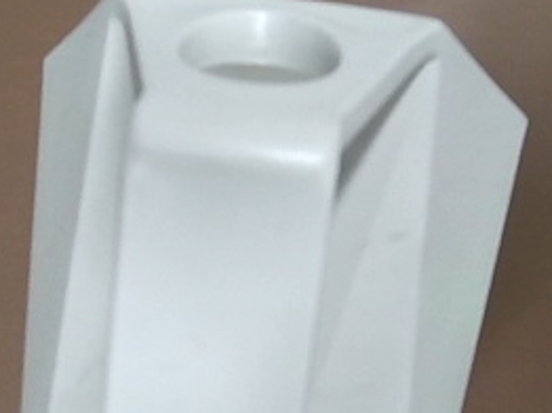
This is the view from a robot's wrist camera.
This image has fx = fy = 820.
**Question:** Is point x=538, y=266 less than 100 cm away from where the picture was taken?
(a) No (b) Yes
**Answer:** (b) Yes

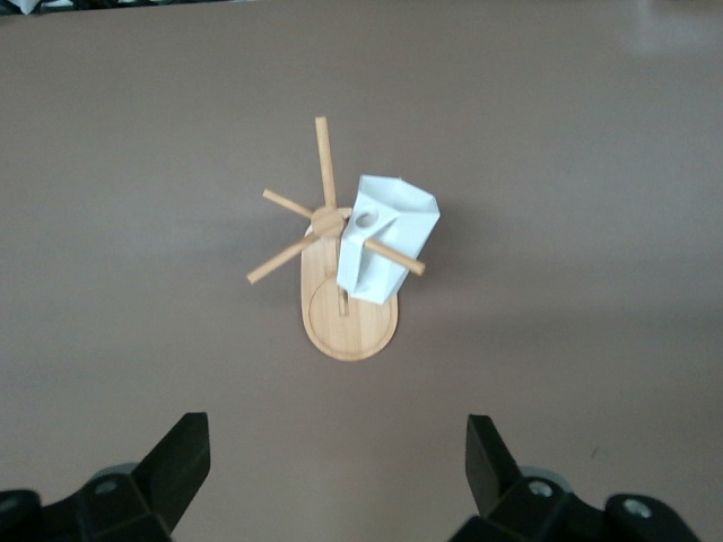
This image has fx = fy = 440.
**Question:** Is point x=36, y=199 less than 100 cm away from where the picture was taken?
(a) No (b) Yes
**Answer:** (b) Yes

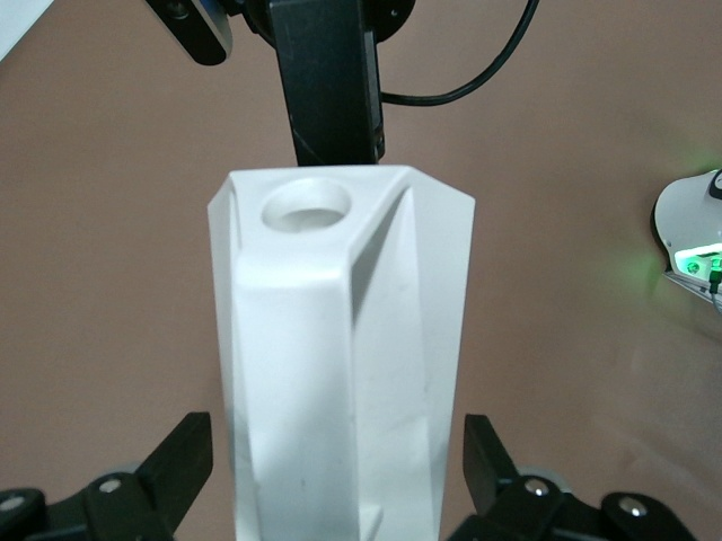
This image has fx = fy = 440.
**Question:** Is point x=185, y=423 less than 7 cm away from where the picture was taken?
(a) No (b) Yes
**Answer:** (a) No

